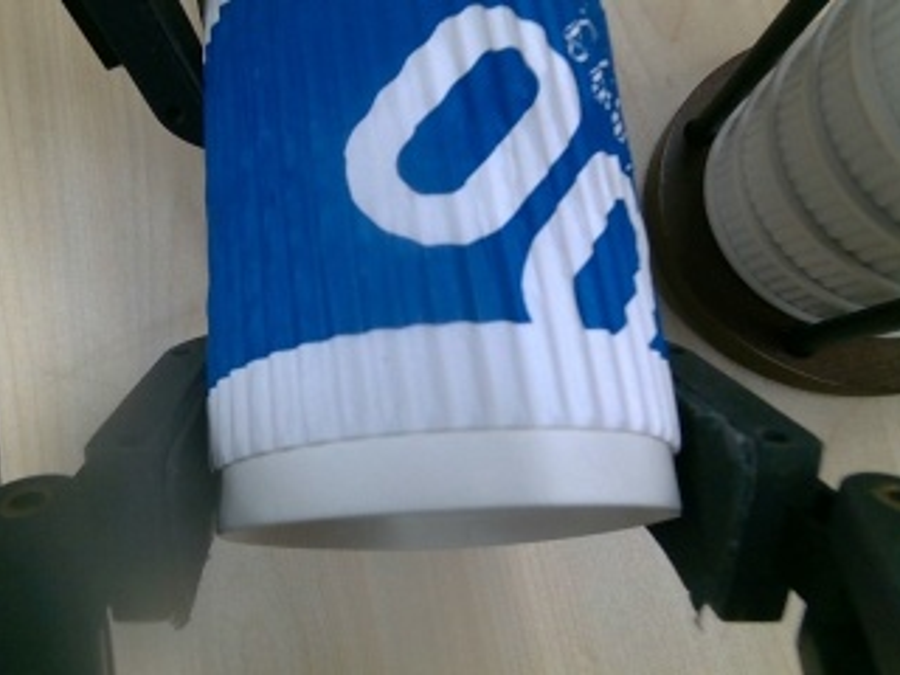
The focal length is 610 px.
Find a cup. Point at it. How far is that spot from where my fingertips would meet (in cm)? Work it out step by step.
Where the fingertips would meet: at (412, 383), depth: about 11.2 cm
Cup: at (442, 403), depth: about 5.8 cm
Ahead = object depth - fingertip depth = 5.8 - 11.2 = -5.4 cm
Right of the fingertips: about -0.1 cm
Down from the fingertips: about -0.2 cm
Total distance = sqrt(ahead^2 + right^2 + down^2) = sqrt((-5.4)^2 + (-0.1)^2 + (-0.2)^2) = 5.4 cm
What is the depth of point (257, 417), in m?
0.07
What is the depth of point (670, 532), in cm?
7.9
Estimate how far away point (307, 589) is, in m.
0.17
